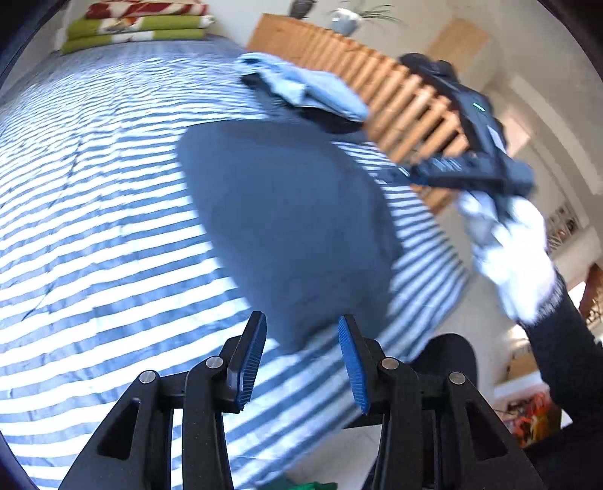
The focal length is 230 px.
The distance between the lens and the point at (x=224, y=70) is 0.529 m.
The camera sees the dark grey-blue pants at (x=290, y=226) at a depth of 0.271 m.
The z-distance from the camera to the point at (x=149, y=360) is 0.145 m.
